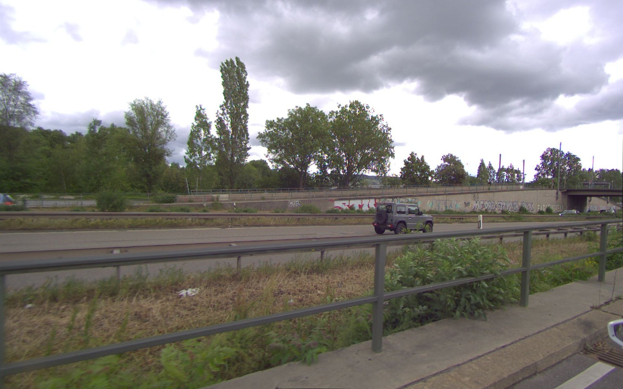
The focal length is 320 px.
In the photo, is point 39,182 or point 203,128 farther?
point 203,128

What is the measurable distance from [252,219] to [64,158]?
36.7m

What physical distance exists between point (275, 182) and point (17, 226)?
40749 millimetres

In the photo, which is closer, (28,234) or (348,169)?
(28,234)

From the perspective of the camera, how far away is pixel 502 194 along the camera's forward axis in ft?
219

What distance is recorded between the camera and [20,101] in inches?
1320

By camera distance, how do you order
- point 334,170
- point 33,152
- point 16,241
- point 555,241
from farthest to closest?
point 334,170 → point 33,152 → point 555,241 → point 16,241

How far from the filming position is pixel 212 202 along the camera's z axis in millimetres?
32096

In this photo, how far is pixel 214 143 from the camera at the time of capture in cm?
4673

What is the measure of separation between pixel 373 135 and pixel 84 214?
44.3 m

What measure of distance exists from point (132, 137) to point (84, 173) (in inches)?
265

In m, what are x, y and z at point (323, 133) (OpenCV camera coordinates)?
(1.34, -8.99, 47.29)

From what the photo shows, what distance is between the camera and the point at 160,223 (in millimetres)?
15877

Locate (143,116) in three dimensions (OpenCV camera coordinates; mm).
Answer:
(-21058, -9517, 39558)

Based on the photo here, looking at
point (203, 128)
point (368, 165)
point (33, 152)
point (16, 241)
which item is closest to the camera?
point (16, 241)

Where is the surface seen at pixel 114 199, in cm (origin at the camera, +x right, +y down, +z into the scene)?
(-950, 11, 1522)

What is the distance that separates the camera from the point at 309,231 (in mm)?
15886

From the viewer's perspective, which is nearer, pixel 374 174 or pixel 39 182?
pixel 39 182

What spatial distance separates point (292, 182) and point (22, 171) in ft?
127

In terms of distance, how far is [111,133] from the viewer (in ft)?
128

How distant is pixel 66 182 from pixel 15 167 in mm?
6916

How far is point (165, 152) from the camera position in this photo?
4078cm

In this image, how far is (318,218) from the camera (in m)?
21.3
